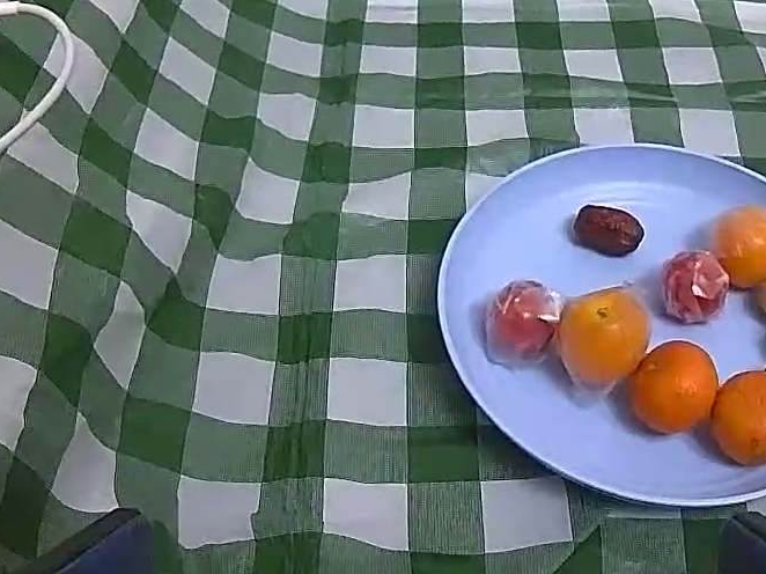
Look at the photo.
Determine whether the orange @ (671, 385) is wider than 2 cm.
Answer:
Yes
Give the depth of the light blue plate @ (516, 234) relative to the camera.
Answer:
40.7 cm
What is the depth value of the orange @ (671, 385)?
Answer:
33.3 cm
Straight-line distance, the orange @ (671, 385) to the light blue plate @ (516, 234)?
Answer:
11.4 cm
